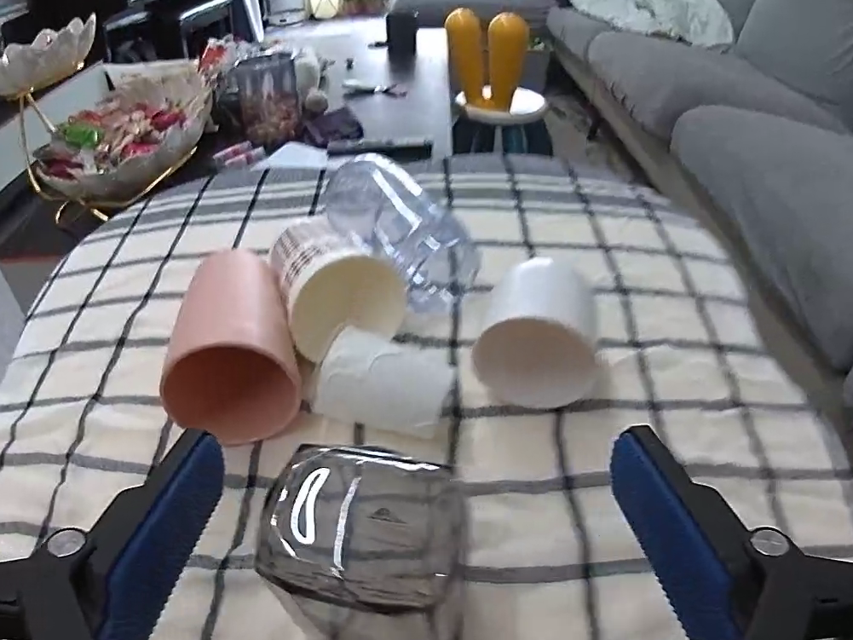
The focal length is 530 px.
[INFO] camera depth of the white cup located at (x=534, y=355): 265 mm
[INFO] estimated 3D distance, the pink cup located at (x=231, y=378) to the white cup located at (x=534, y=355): 167 mm
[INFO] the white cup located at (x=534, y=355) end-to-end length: 84 mm
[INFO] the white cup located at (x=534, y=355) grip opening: 59 mm
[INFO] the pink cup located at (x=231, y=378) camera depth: 281 mm
